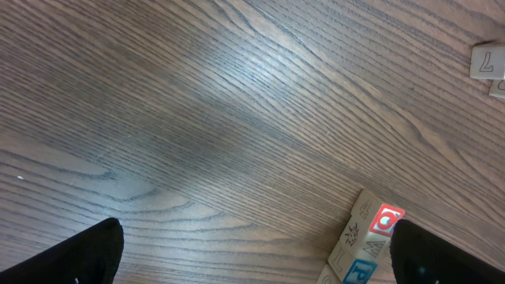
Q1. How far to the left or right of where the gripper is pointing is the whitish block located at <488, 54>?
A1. Right: 211 mm

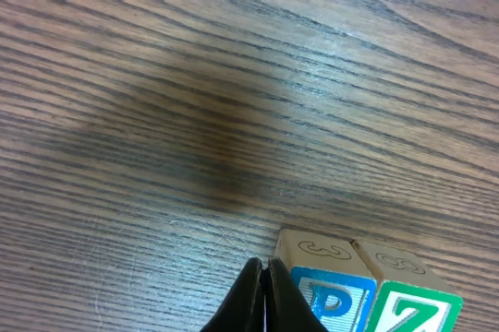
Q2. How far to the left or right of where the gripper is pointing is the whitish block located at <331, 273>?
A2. Right: 22 mm

